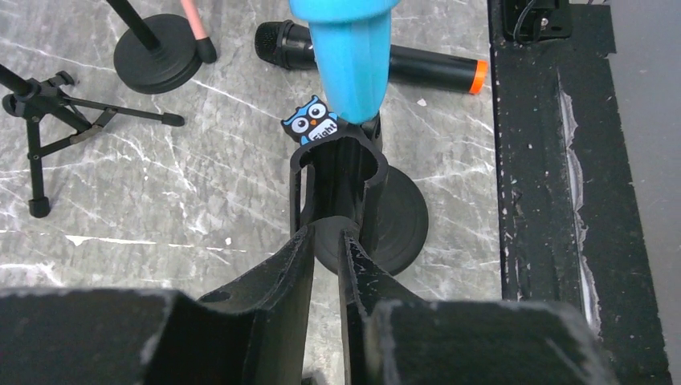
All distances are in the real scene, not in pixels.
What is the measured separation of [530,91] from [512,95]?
18 mm

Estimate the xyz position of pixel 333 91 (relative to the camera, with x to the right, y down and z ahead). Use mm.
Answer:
(-2, -33, 110)

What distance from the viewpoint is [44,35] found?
17.91 inches

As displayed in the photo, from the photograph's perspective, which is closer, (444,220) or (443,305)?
(443,305)

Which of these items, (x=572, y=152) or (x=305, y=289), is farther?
(x=572, y=152)

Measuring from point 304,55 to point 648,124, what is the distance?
34.8 cm

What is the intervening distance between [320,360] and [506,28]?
0.39 meters

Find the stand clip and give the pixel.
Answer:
(337, 164)

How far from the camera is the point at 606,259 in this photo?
29.6 centimetres

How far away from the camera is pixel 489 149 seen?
344 mm

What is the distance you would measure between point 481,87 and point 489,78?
37mm

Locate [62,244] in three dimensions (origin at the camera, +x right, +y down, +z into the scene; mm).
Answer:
(-287, 51, 354)

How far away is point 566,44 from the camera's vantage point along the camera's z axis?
370 mm

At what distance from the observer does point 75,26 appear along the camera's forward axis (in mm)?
455

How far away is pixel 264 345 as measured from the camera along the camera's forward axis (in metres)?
0.06

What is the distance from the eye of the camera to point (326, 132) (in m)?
0.35

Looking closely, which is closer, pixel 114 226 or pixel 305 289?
pixel 305 289

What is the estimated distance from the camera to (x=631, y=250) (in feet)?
0.97
